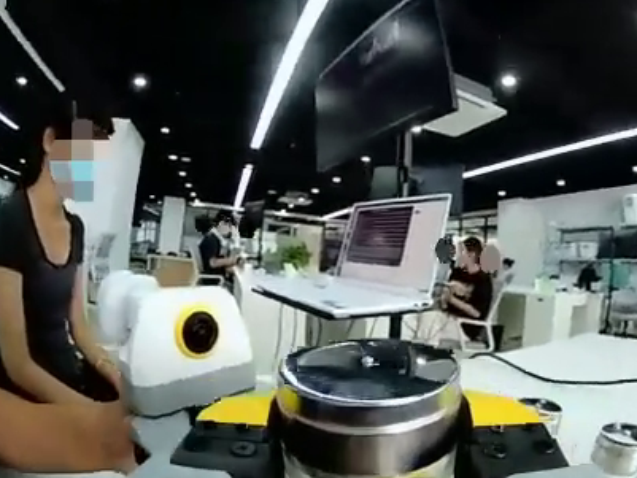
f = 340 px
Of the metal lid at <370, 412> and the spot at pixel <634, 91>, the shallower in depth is the metal lid at <370, 412>.
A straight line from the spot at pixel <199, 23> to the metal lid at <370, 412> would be 3.51 m long.
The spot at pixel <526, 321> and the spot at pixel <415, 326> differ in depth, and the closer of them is the spot at pixel <415, 326>.
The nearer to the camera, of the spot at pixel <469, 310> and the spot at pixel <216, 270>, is the spot at pixel <469, 310>.
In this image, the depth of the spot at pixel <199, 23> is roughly 2.61 m.
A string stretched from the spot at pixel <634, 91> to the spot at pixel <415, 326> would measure 3.40 m.
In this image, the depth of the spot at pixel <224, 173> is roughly 6.48 m.
